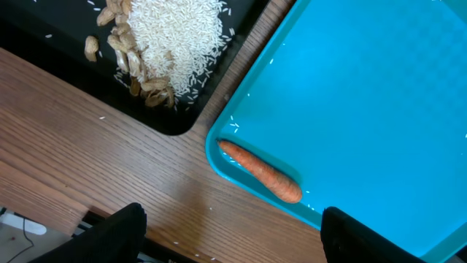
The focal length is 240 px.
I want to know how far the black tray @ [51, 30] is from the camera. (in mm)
About 237 millimetres
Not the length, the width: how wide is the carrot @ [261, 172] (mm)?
About 22 millimetres
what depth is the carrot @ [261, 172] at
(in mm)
About 283 millimetres
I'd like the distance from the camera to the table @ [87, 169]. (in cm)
About 30.1 centimetres
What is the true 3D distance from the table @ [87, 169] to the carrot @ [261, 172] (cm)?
About 22.0 centimetres
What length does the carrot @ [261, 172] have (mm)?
About 122 millimetres
